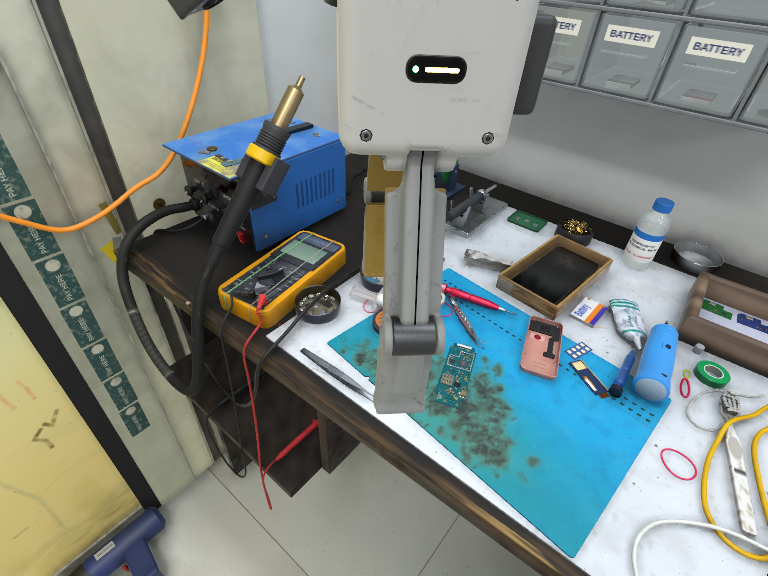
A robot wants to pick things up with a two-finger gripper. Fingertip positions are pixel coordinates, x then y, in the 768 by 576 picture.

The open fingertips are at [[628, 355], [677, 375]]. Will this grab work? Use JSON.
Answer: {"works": true}

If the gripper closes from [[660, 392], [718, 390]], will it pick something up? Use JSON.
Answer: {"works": false, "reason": "finger_hits_object"}

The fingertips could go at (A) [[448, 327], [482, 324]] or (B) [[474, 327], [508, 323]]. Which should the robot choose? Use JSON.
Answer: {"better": "A", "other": "misses"}

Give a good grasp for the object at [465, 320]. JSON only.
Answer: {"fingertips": [[446, 325], [480, 320]]}

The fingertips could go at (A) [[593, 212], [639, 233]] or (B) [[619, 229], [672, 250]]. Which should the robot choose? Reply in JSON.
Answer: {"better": "B", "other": "finger_hits_object"}

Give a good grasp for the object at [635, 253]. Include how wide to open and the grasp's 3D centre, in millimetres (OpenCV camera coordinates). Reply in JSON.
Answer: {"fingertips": [[623, 231], [668, 247]], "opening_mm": 65, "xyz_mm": [402, -74, 668]}

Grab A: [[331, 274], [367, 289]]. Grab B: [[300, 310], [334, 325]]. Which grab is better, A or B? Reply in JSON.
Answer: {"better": "B", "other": "off_balance"}

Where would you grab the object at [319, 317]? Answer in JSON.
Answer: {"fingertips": [[305, 303], [343, 320]]}

